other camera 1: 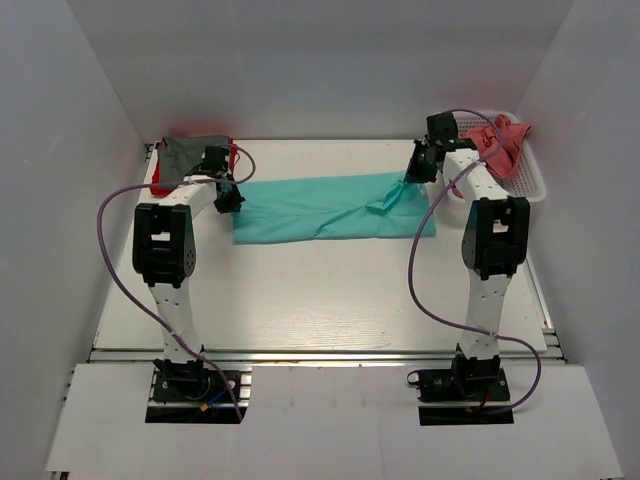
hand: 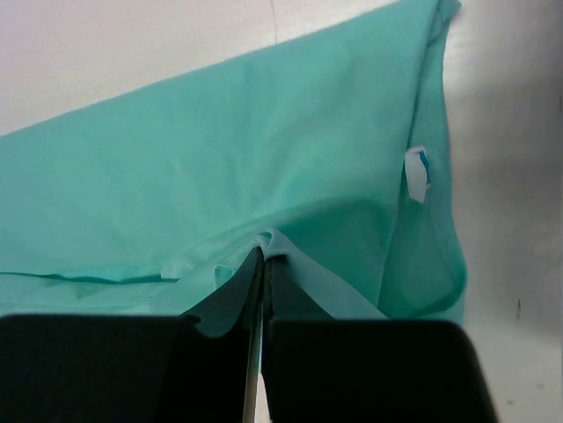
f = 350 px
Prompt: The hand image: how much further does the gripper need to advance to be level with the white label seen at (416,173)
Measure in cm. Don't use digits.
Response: six centimetres

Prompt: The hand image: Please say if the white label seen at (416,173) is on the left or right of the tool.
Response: right

